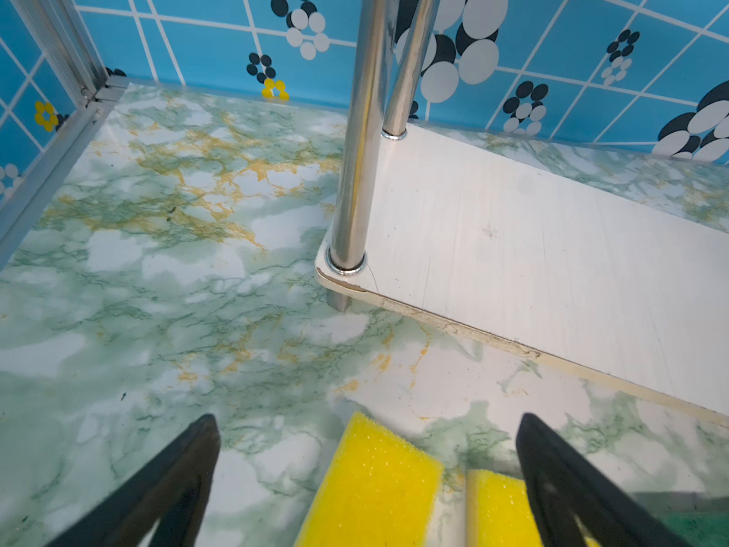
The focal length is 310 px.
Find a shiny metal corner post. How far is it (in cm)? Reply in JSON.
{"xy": [367, 42], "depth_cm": 10.2}
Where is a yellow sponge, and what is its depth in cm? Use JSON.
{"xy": [376, 494], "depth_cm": 19.4}
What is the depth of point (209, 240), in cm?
28.8
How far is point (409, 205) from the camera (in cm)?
26.6
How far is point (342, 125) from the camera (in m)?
0.416
